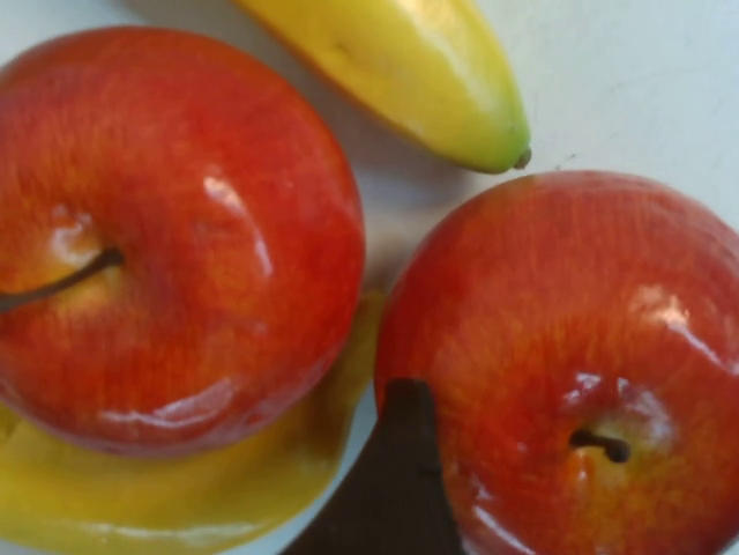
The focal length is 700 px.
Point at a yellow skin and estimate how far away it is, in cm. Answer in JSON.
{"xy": [422, 63], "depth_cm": 14.5}
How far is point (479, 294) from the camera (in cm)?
11.6
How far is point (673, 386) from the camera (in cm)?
11.1
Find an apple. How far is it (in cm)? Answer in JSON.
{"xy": [183, 224], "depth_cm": 11.3}
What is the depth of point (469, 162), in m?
0.16
